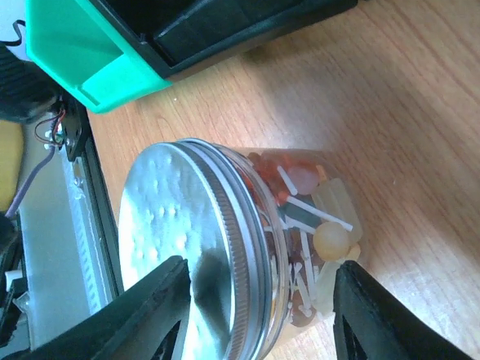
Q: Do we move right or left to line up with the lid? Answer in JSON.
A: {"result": "left"}
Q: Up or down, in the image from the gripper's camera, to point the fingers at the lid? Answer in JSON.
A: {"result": "up"}
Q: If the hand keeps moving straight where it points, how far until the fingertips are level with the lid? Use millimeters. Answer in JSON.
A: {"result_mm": 15}
